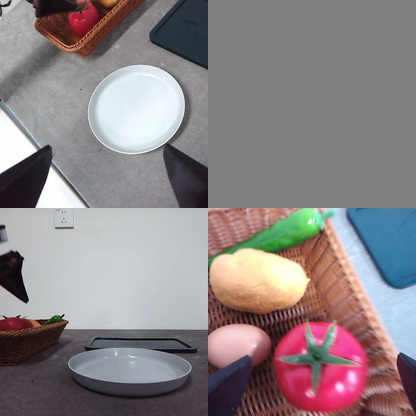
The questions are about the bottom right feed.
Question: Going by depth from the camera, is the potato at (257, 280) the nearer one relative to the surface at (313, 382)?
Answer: Nope

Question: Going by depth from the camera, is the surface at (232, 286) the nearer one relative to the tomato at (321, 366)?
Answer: Nope

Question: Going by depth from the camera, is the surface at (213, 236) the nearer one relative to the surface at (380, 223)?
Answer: Yep

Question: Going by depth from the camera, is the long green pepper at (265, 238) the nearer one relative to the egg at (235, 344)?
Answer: Nope

